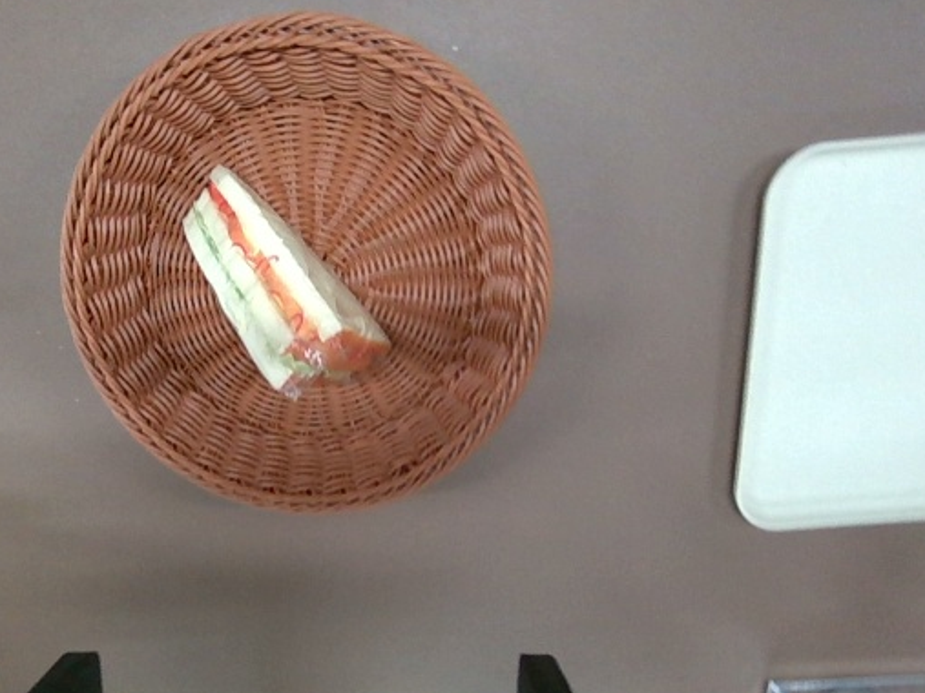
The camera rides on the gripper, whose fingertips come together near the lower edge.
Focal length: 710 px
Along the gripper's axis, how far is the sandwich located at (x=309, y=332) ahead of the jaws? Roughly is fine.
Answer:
0.21 m
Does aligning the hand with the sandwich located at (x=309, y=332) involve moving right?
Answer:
no
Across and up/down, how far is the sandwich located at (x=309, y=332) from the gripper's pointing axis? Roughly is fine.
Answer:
0.02 m to the left, then 0.07 m up
